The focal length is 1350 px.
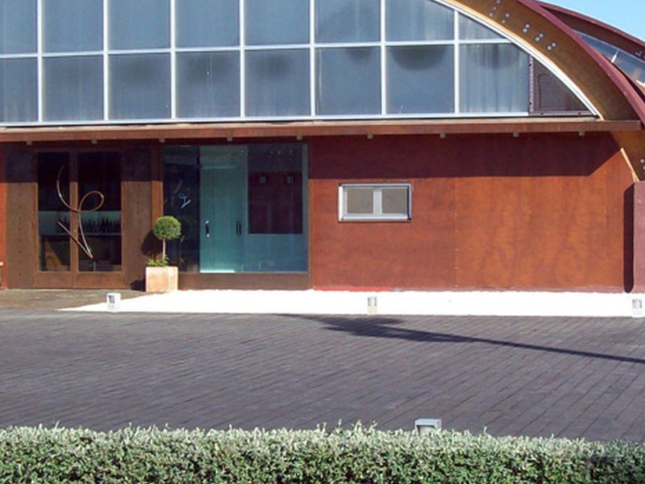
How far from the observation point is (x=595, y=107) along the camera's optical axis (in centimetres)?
2437

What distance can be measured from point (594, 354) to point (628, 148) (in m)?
10.3

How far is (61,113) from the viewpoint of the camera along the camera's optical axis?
26604mm

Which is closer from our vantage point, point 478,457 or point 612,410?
point 478,457

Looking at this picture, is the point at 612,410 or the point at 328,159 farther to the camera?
the point at 328,159

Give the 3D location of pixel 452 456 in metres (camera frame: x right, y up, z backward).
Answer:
(0.76, -1.26, -7.93)

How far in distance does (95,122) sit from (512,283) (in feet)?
28.4

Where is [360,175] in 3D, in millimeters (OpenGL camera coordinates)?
(730, 1266, -25725)

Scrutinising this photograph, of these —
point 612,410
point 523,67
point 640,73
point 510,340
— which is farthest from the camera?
point 640,73

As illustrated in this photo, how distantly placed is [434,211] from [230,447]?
17.5m

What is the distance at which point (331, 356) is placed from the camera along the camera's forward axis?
1532 cm

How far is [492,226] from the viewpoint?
25.3 metres

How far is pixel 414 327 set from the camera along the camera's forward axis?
18923 millimetres

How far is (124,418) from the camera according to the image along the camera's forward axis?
10869mm

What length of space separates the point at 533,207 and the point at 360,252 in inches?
134

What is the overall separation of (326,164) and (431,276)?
9.58ft

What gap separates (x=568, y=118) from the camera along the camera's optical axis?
24.5m

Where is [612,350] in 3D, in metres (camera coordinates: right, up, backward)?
(3.36, -1.25, -15.56)

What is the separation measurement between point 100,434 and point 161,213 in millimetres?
17932

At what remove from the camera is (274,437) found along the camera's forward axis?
8.32m

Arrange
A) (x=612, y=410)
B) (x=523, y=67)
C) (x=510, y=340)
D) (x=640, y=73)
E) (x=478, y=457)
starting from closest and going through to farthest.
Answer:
(x=478, y=457), (x=612, y=410), (x=510, y=340), (x=523, y=67), (x=640, y=73)

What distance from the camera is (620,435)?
976cm
